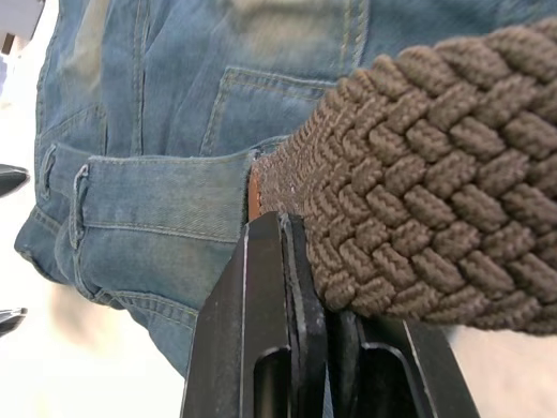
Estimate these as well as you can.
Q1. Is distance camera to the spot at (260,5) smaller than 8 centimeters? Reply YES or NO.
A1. NO

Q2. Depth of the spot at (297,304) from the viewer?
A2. Close to 6.2 centimeters.

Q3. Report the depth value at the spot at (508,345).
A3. It's 14.1 centimeters away.

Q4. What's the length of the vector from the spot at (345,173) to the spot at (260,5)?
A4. Around 16.6 centimeters, point to point.

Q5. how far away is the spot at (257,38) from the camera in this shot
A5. Looks like 20.1 centimeters.

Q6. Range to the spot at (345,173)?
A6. The depth is 6.3 centimeters.

